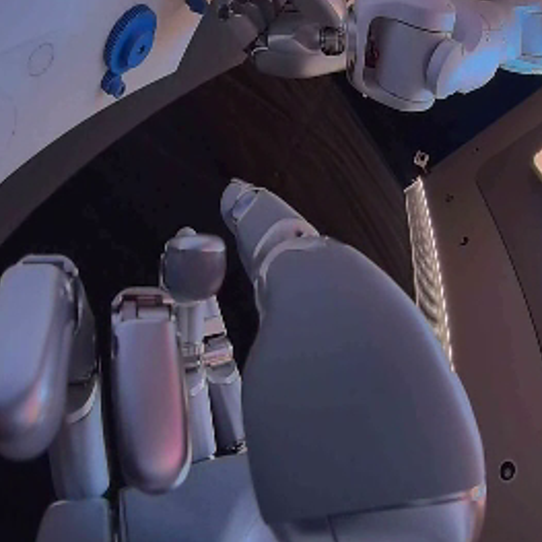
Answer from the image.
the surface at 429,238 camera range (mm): 2158
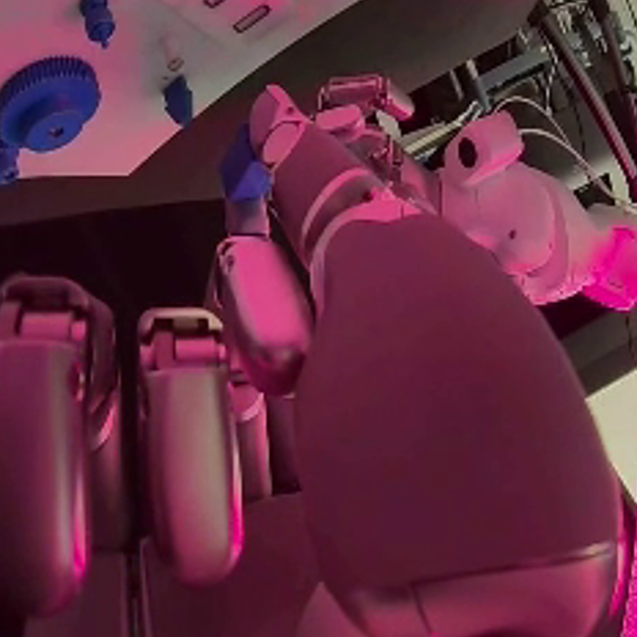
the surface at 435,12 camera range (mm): 331
